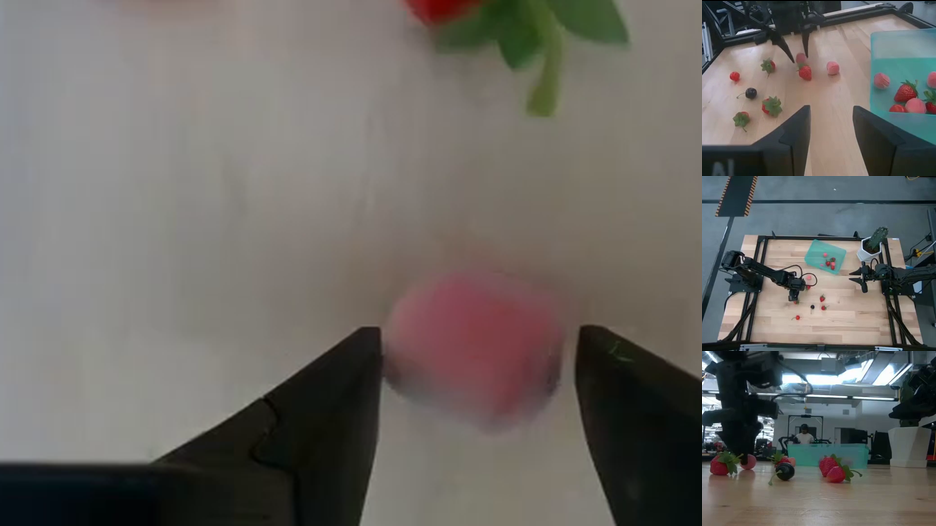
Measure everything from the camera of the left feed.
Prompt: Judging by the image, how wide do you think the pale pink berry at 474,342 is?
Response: About 0.034 m.

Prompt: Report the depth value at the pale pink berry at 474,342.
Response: Its depth is about 0.108 m.

